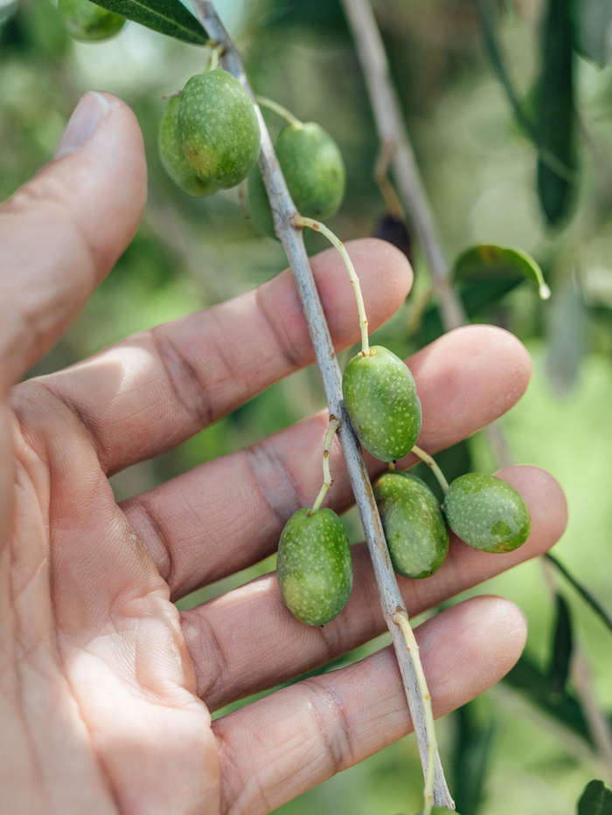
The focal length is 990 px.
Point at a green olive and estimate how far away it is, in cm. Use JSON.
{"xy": [219, 128], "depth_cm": 17.4}
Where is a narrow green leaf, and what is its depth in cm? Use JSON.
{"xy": [566, 334], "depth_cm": 26.3}
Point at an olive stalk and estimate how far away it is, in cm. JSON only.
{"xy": [349, 269], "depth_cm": 17.9}
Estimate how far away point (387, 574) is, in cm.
18.4
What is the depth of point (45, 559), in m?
0.187
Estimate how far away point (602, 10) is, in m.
0.206
